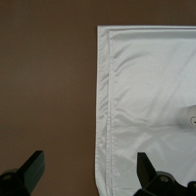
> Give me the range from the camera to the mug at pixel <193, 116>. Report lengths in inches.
21.4 in
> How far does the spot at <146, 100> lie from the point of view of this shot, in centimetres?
58.4 cm
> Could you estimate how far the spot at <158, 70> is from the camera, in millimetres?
575 mm
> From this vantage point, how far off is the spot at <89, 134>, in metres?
0.600 m
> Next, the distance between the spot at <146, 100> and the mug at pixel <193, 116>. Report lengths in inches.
6.8 in
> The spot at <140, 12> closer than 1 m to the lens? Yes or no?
yes
